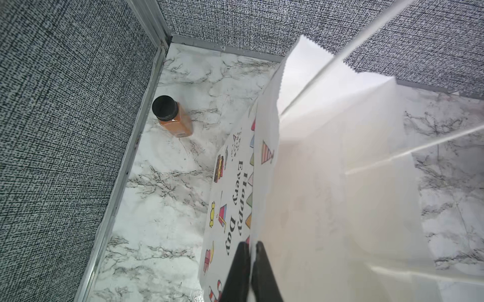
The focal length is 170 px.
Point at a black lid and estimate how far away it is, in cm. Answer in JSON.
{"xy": [163, 107], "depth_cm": 30.6}
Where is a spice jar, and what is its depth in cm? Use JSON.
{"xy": [174, 118], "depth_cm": 31.8}
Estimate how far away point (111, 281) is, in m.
0.342
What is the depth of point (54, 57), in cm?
27.0
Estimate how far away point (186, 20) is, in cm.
44.4
